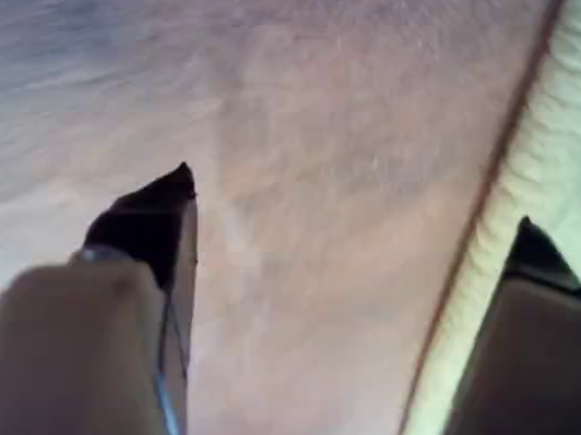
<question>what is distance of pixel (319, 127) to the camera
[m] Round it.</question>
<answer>About 0.11 m.</answer>
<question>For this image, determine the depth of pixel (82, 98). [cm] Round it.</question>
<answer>It's roughly 9 cm from the lens.</answer>
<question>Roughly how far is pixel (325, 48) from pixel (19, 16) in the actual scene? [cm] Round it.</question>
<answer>About 5 cm apart.</answer>
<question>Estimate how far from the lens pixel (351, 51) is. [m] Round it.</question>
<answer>0.11 m, roughly.</answer>
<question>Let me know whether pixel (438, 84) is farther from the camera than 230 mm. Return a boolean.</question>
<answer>False</answer>
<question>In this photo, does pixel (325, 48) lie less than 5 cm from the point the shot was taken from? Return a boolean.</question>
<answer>False</answer>
